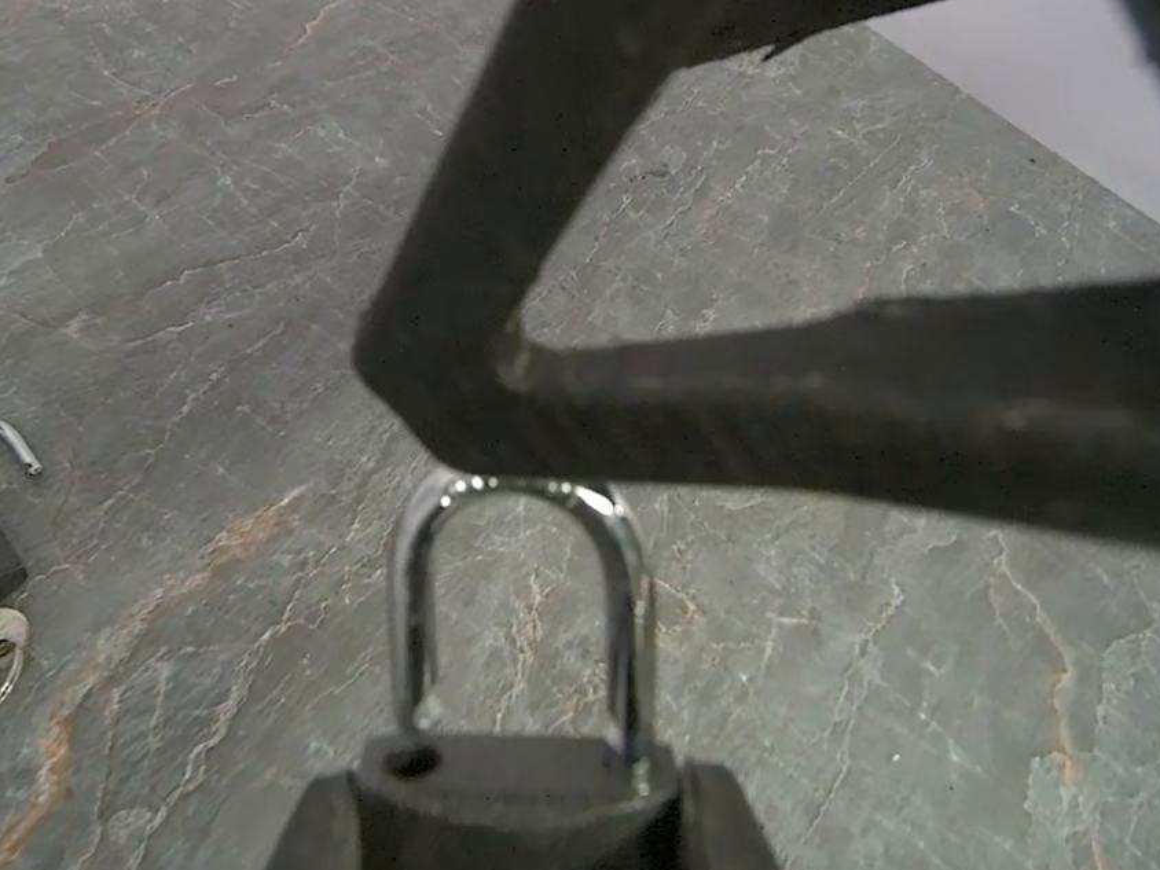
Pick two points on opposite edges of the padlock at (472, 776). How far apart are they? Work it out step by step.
Real size ≈ 3.1 cm
Opposite edges: (352, 778), (678, 773)
Size in the image = √((678 - 352)² + (778 - 773)²) = 326 px
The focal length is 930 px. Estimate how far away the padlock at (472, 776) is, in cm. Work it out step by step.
Distance = focal length × real size / size in the image = 930 × 3.1 / 326 = 8.8 cm
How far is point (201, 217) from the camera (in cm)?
38.1
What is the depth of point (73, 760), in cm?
24.2
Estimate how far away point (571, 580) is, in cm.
30.7
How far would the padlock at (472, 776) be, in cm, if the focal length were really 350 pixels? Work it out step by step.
Distance = focal length × real size / size in the image = 350 × 3.1 / 326 = 3.3 cm
